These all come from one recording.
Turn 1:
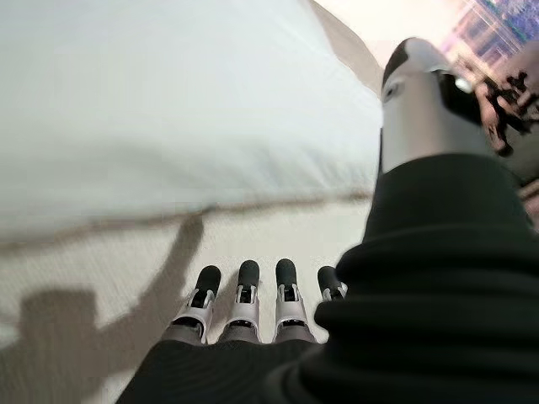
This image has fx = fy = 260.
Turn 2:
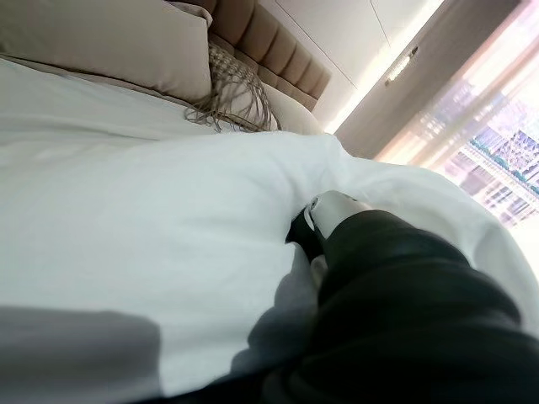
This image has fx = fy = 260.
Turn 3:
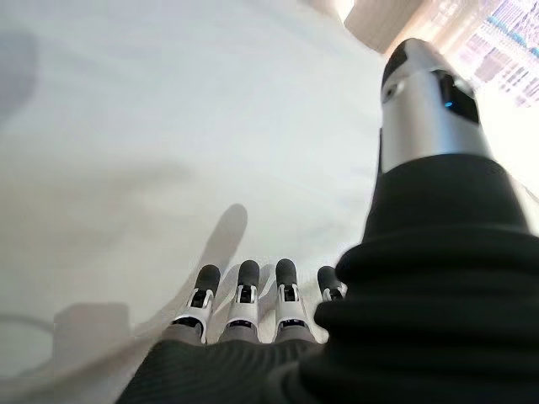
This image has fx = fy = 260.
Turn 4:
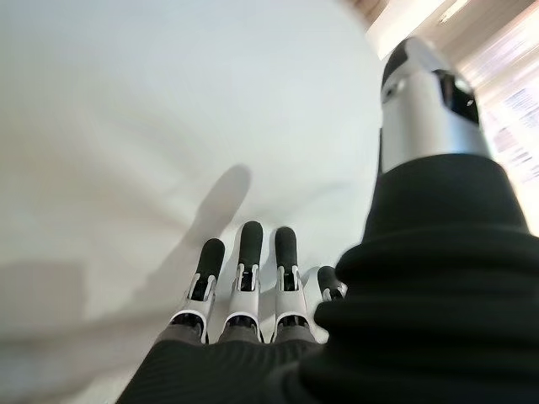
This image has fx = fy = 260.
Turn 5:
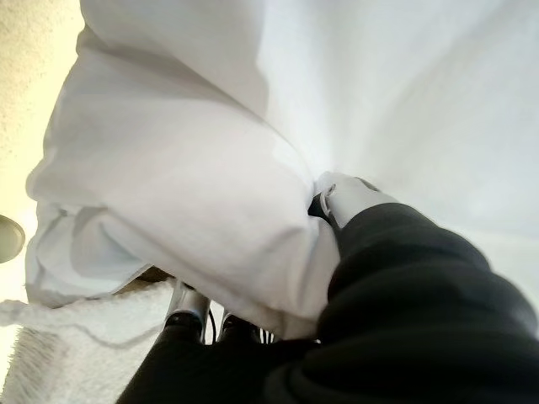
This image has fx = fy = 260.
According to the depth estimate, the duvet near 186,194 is 8.6cm from the camera.
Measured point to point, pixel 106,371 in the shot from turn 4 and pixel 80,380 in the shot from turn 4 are 1.3cm apart.
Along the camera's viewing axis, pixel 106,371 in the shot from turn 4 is 15.0cm out.
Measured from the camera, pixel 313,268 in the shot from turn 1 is 23.3cm away.
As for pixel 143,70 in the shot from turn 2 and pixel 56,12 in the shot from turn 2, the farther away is pixel 143,70 in the shot from turn 2.
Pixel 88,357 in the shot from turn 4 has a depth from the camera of 14.8cm.
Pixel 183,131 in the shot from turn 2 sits 78.2cm from the camera.
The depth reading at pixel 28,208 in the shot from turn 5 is 33.8cm.
